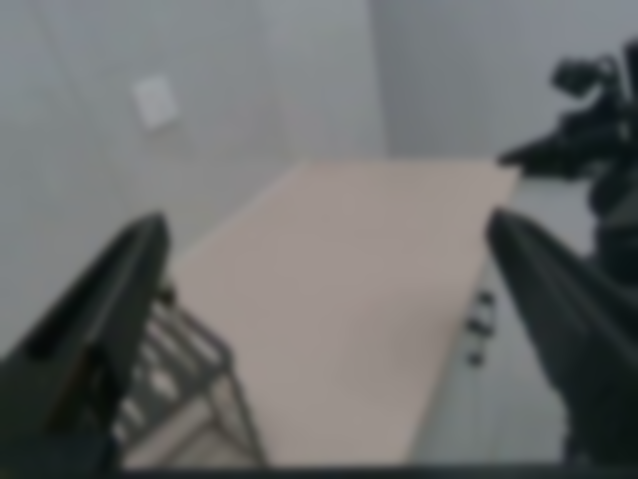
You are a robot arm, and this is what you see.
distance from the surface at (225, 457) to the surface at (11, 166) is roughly 52.3 centimetres
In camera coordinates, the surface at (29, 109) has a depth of 63.9 centimetres.
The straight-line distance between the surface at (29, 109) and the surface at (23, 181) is 11.0 centimetres.
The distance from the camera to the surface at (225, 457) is 48.7 centimetres.
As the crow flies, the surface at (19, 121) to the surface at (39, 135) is 3.3 centimetres.
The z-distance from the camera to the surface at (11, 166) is 62.7 centimetres.
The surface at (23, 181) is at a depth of 64.4 centimetres.
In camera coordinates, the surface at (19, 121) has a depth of 62.9 centimetres.
